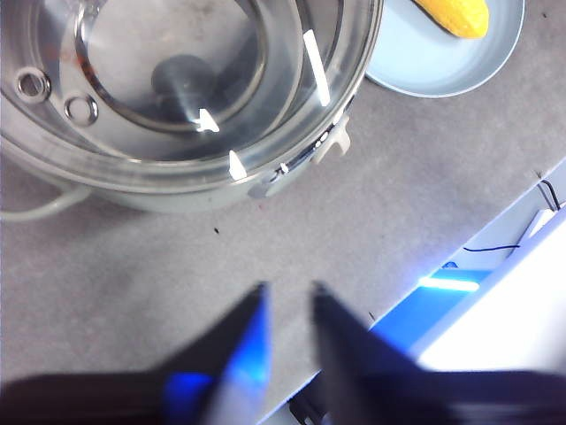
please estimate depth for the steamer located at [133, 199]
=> Estimated at 9 in.
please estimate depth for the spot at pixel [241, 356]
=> Estimated at 4 in.
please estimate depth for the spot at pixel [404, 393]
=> Estimated at 3 in.
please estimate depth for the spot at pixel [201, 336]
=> Estimated at 4 in.
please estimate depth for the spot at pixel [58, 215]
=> Estimated at 13 in.
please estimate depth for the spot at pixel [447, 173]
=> Estimated at 15 in.
